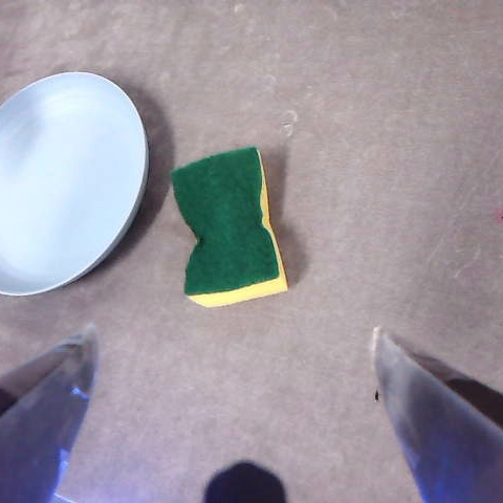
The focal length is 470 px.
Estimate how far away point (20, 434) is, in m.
0.07
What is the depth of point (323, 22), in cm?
37.7
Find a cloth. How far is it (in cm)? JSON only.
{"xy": [227, 224], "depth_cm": 31.9}
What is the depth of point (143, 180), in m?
0.37
